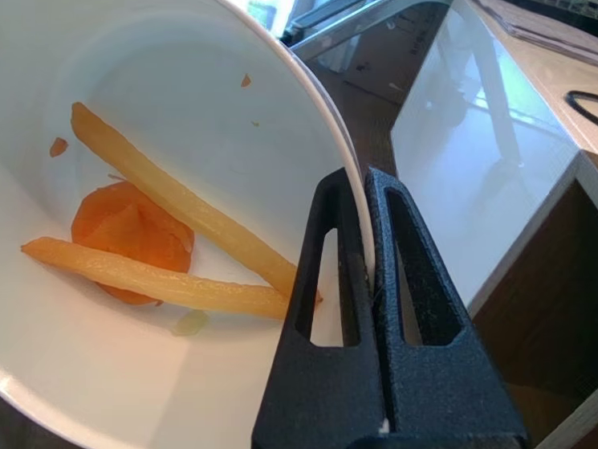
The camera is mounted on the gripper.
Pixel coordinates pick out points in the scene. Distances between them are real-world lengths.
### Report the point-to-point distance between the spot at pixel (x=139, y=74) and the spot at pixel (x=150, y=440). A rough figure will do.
4 inches

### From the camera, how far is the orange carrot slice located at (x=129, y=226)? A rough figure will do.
6 inches

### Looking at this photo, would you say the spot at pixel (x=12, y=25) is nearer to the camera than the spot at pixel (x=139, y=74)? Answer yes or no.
Yes

